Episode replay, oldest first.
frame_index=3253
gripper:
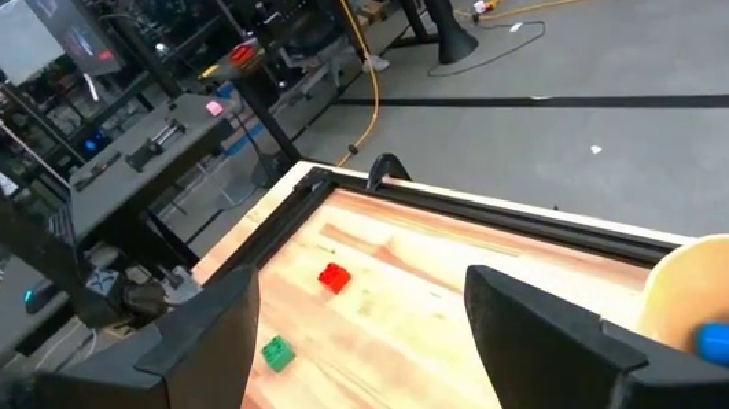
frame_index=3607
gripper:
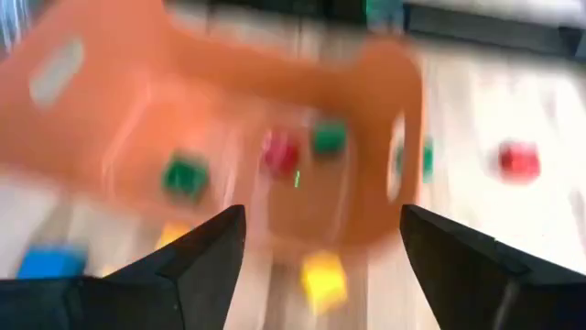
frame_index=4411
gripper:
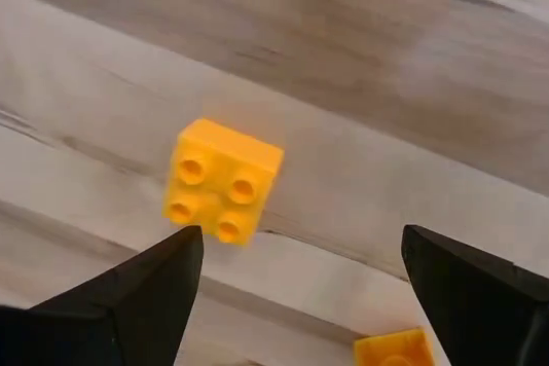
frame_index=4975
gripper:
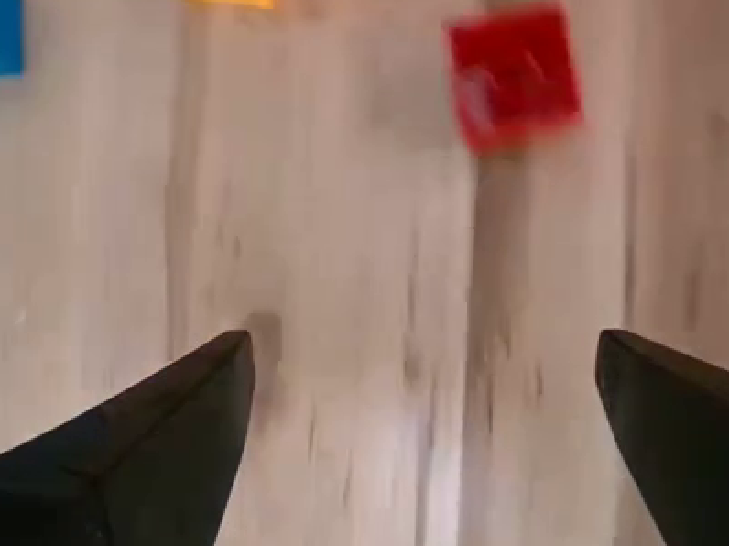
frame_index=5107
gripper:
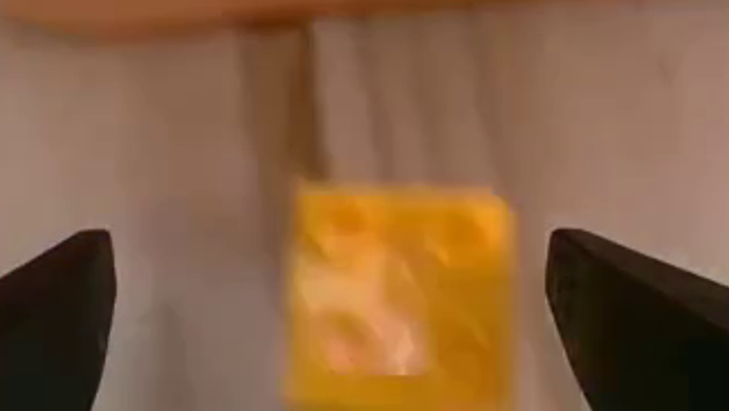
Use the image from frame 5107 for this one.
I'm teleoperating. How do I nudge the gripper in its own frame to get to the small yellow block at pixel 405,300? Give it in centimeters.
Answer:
right by 0.8, down by 0.3 and back by 0.7
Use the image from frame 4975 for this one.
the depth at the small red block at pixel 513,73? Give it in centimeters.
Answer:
15.9
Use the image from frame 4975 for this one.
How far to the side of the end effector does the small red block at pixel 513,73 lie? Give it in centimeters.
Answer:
right by 2.6
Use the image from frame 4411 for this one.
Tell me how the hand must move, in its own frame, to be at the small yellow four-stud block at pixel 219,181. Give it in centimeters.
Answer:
left by 2.7, up by 2.1 and back by 0.3
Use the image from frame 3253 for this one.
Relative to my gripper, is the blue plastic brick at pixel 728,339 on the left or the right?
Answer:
right
